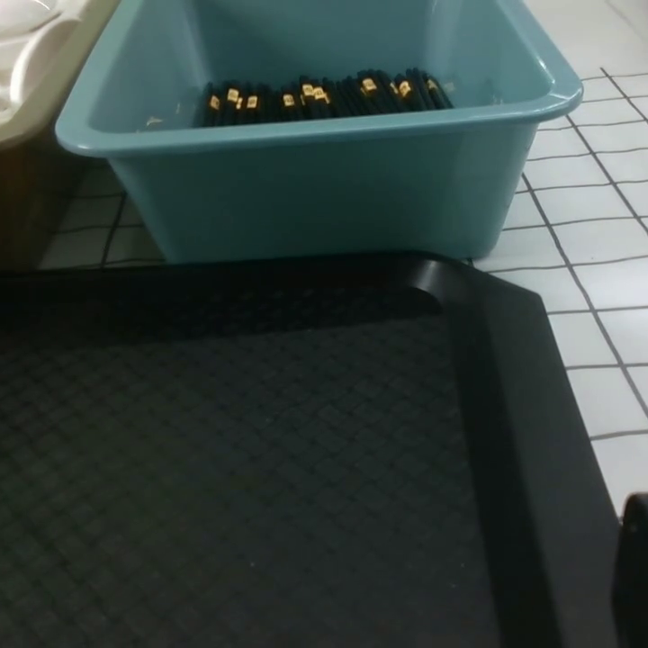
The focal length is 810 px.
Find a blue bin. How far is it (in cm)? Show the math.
Location: (338, 188)
Edge pixels: (55, 131), (535, 131)
Span in pixels = 535 - 55 = 480 px
Actual span ≈ 20.7 cm
Depth = focal length · actual span / span in pixels = 810 · 20.7 / 480 = 34.9 cm
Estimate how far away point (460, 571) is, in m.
0.283
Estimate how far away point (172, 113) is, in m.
0.512
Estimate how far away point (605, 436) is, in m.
0.334
